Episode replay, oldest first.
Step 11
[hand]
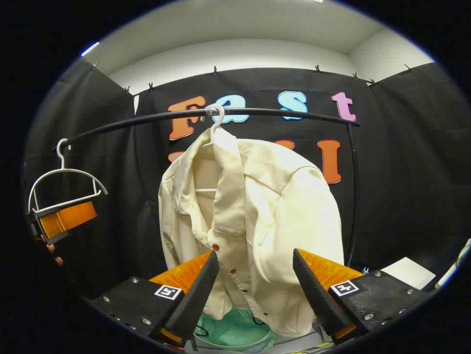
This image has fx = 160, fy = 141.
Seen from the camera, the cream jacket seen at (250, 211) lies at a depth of 9.1 inches.
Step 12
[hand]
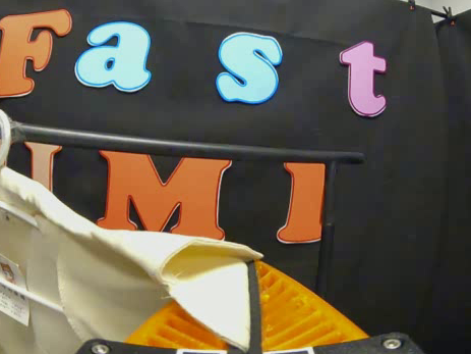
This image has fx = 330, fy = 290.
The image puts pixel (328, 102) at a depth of 37.5 inches.
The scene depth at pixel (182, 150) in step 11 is 39.5 inches.
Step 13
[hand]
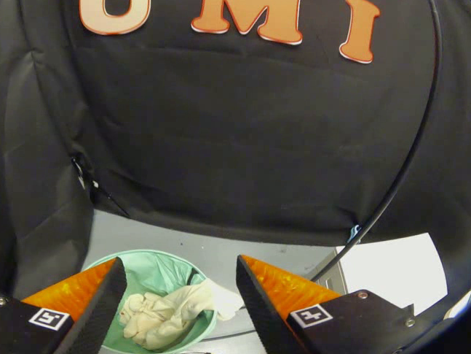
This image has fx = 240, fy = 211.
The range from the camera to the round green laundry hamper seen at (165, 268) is 25.4 inches.
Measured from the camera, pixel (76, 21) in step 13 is 20.0 inches away.
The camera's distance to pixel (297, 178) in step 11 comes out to 7.6 inches.
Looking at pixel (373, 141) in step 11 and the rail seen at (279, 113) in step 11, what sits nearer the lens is the rail seen at (279, 113) in step 11.
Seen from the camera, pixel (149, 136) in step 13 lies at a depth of 32.9 inches.
